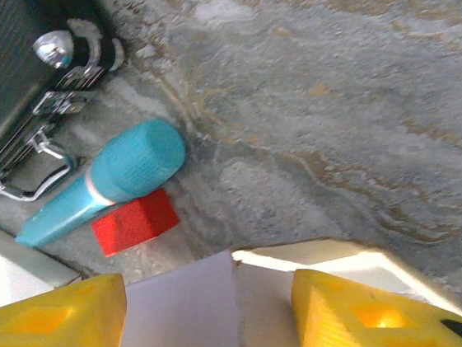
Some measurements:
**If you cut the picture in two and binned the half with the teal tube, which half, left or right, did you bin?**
left

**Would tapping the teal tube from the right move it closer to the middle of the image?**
no

